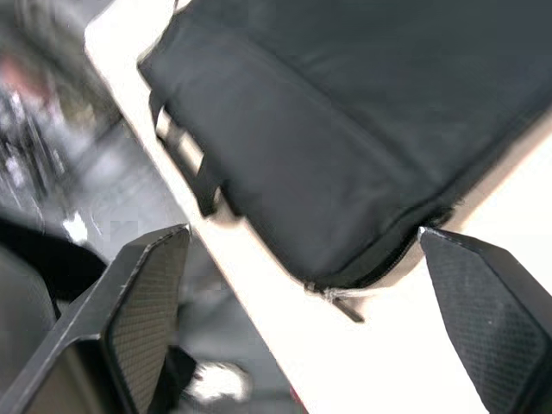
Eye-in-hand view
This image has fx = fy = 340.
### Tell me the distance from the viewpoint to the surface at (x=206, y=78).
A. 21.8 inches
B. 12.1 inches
B

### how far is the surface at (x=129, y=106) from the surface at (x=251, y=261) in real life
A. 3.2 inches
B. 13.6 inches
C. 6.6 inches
B

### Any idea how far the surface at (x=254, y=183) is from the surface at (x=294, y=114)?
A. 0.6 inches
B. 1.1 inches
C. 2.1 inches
C

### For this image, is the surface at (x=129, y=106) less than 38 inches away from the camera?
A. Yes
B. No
A

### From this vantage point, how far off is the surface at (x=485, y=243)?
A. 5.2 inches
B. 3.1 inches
B

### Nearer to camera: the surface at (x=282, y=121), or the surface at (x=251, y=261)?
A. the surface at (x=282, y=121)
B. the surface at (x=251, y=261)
A

